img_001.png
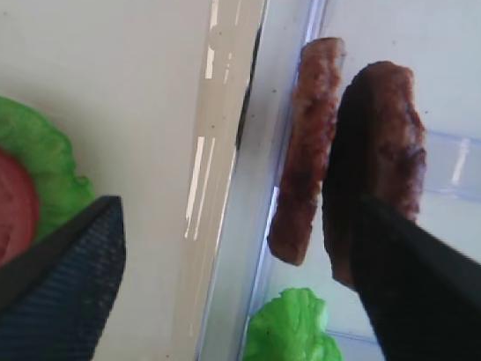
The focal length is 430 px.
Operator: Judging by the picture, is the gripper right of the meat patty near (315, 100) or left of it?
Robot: Left
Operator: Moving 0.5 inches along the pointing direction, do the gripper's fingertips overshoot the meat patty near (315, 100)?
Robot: No
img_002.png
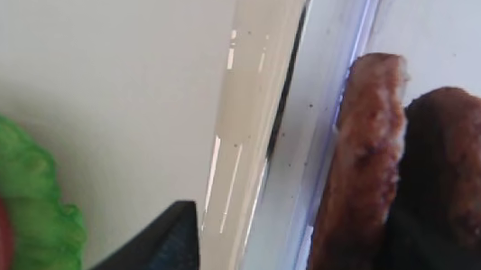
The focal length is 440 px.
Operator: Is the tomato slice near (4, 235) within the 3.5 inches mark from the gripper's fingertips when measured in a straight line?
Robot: No
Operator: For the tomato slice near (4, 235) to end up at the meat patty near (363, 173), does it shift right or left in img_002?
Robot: Right
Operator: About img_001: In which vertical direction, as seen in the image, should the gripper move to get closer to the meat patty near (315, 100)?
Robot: Up
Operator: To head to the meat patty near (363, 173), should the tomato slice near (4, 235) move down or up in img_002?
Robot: Up
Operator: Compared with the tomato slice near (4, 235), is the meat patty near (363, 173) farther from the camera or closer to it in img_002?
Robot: Closer
